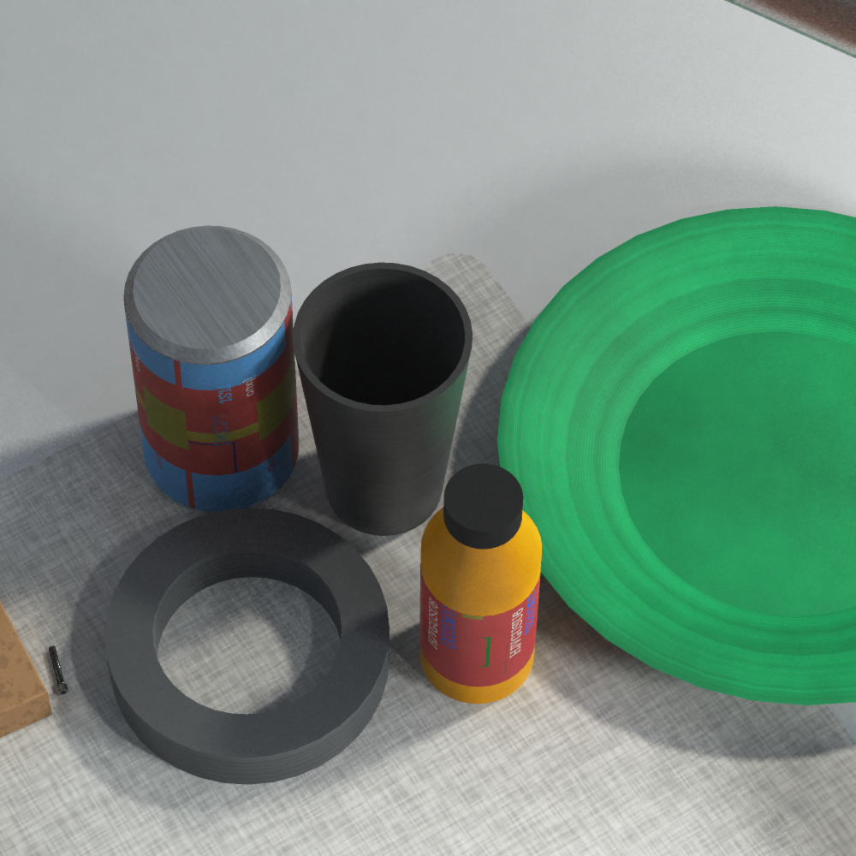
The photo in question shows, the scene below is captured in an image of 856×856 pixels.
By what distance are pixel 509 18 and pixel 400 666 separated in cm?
34.5

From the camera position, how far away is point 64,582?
1317 mm

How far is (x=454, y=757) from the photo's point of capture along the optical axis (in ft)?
4.185

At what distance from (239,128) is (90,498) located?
20.4 centimetres

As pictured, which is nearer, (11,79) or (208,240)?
(208,240)

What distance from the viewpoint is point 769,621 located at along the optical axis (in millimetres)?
1303

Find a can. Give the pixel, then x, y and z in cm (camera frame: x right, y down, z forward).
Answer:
[214, 367], at (-8.3, -2.4, 123.7)

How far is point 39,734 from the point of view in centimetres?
128.0

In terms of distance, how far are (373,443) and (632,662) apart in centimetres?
14.5

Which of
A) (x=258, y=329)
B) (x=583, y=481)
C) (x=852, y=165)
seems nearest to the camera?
(x=258, y=329)

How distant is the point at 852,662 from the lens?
4.205 ft

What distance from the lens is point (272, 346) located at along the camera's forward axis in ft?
4.090

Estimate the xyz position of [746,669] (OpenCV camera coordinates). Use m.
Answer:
(0.128, 0.097, 1.277)

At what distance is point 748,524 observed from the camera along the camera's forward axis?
1330 mm

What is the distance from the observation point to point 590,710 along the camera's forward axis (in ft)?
4.223

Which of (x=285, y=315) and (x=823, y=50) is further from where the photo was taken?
(x=823, y=50)

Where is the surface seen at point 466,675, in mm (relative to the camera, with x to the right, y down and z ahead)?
(15, 99, 1269)
